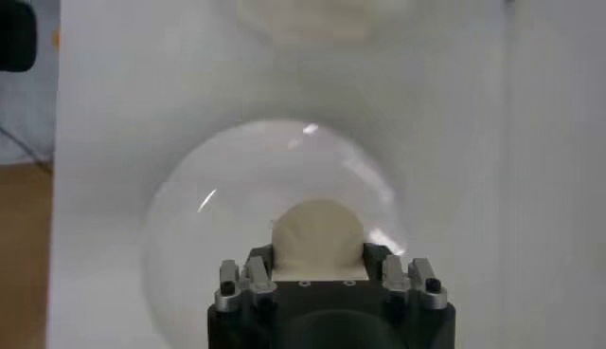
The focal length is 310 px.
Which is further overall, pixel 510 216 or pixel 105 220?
pixel 510 216

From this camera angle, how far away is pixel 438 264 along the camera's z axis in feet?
1.460

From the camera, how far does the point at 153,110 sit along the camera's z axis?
13.82 inches

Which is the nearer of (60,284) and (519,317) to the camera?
(60,284)

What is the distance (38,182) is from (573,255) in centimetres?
140.1

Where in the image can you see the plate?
[204, 229]

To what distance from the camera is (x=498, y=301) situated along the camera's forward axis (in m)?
0.473

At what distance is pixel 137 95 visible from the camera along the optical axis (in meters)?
0.347

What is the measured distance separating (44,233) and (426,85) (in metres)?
1.214

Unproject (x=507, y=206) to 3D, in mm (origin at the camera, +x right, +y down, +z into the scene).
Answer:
(310, 39, 474)

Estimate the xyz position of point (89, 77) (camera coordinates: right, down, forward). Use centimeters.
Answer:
(-23.4, -11.1, 33.5)

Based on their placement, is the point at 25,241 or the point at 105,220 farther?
the point at 25,241

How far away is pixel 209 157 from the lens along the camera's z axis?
1.140ft

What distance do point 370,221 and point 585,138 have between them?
0.412m

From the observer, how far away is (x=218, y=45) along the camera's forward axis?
36.9 cm

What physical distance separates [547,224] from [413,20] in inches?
14.98

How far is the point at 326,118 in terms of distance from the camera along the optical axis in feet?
1.320

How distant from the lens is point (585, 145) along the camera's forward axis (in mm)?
511
